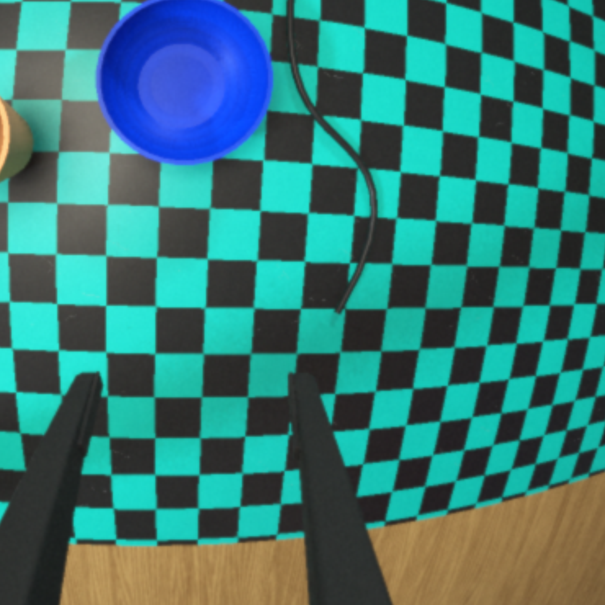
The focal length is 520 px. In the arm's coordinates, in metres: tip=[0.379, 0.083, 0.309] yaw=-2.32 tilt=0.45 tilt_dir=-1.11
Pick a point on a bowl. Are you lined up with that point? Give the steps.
Bowl: at (183, 79)
Where the gripper would land: (163, 223)
Offset right in the image: about 0.016 m
Offset up in the image: about 0.102 m
Image right, in the arm's axes = (cos(yaw), sin(yaw)) = (cos(-2.32), sin(-2.32)) = (-0.681, -0.732)
Image up, in the arm's axes = (-sin(yaw), cos(yaw)) = (0.732, -0.681)
Move = offset right * image right + offset up * image up = 0.016 * (-0.681, -0.732) + 0.102 * (0.732, -0.681) = (0.064, -0.081) m
Goal = tip + move = (0.379, 0.083) + (0.064, -0.081) = (0.443, 0.002) m
Length of the move = sqrt(0.064^2 + (-0.081)^2) = 0.103 m
Lined up (within 0.02 m)? 0.103 >= 0.02, so no
